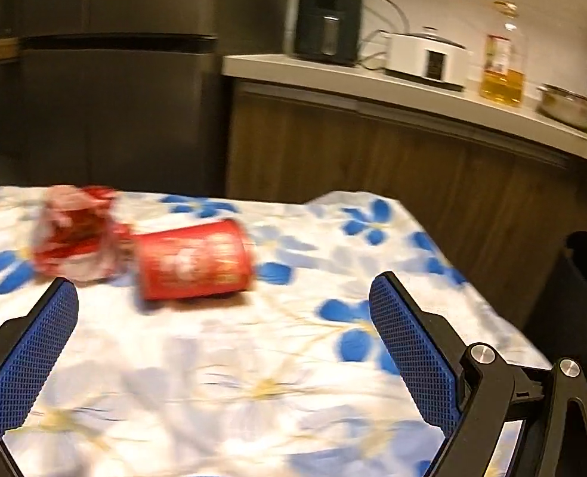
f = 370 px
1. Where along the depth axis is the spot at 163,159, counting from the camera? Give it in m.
Estimated at 0.844 metres.
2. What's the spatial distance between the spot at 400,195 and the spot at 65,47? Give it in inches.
approx 39.1 inches
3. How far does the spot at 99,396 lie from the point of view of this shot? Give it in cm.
I'd say 18.8 centimetres.
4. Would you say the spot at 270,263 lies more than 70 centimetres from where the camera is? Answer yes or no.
No
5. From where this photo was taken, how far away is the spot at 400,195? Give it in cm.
About 87.7 centimetres.
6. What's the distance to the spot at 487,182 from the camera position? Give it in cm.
Estimated at 80.7 centimetres.
